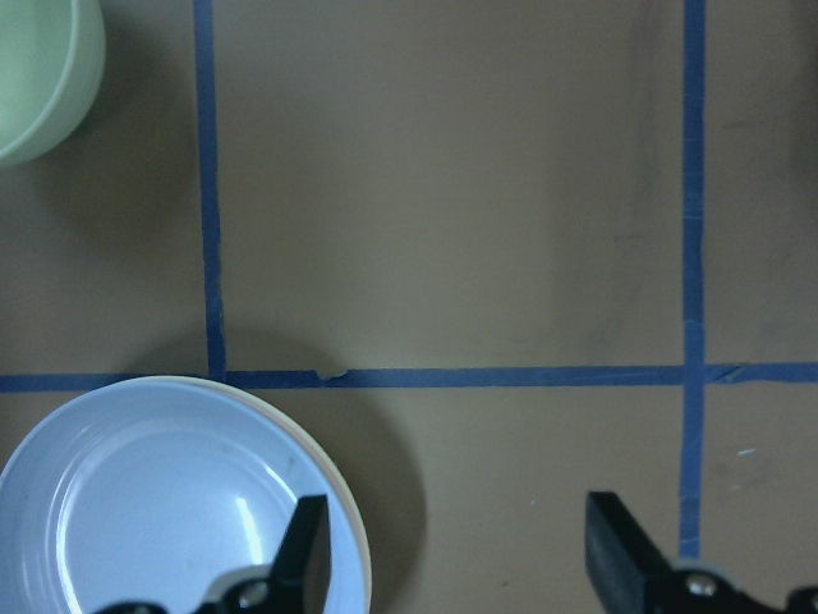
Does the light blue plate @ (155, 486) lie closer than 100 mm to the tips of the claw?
No.
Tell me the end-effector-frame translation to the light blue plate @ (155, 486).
Left 149 mm, down 55 mm, forward 150 mm.
